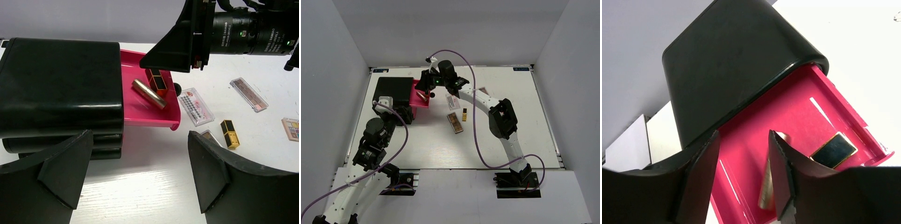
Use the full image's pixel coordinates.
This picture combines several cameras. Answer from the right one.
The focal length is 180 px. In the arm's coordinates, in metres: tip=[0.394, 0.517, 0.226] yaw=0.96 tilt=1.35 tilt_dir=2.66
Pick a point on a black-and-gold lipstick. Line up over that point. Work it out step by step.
Black-and-gold lipstick: at (833, 150)
Going straight down, the gripper lands at: (752, 139)
Error right in the picture ≈ 0.060 m
Error up in the picture ≈ -0.008 m
Picture right, in the arm's axes = (cos(yaw), sin(yaw)) = (cos(0.96), sin(0.96)) = (0.574, 0.819)
Picture up, in the arm's axes = (-sin(yaw), cos(yaw)) = (-0.819, 0.574)
Move = error right × picture right + error up × picture up = 0.060 × (0.574, 0.819) + (-0.008) × (-0.819, 0.574) = (0.041, 0.045) m
Goal = tip + move = (0.394, 0.517) + (0.041, 0.045) = (0.435, 0.562) m
Distance to move = √(0.041² + 0.045²) = 0.061 m
Lined up before the move (within 0.02 m)? 0.061 ≥ 0.02, so no
